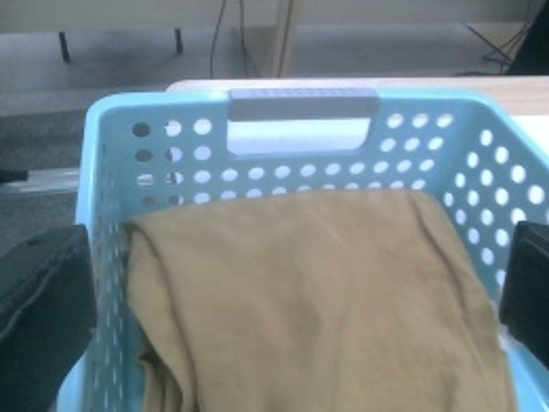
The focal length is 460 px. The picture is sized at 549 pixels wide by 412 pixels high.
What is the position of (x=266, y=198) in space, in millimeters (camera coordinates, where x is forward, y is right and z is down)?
(260, -5, -4)

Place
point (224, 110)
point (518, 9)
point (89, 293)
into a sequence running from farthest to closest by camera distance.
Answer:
point (518, 9) → point (224, 110) → point (89, 293)

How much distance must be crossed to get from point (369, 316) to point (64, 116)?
1337mm

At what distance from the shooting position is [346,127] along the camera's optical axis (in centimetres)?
26.2

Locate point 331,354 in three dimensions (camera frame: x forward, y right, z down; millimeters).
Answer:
(199, 24, 65)

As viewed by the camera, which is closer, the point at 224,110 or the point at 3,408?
the point at 3,408

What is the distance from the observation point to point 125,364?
0.20m

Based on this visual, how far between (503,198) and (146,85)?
1442 mm

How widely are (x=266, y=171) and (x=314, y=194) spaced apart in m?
0.03

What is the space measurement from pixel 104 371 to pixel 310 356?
0.285ft

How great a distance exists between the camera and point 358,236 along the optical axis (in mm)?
252

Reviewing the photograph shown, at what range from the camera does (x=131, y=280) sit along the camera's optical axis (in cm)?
21.5

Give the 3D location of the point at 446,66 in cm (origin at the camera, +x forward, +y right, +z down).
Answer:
(189.8, 70.0, -56.9)

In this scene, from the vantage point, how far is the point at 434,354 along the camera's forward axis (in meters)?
0.21

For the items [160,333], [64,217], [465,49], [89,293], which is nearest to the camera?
[89,293]

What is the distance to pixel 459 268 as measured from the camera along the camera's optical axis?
23.9cm

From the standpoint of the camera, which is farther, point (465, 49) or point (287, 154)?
point (465, 49)

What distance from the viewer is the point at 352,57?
1822 mm

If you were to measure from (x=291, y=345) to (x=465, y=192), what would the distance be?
0.469 ft

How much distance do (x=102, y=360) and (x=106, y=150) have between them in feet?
0.33

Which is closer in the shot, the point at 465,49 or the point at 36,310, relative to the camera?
the point at 36,310

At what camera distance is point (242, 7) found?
1351 mm

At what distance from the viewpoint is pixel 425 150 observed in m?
0.27
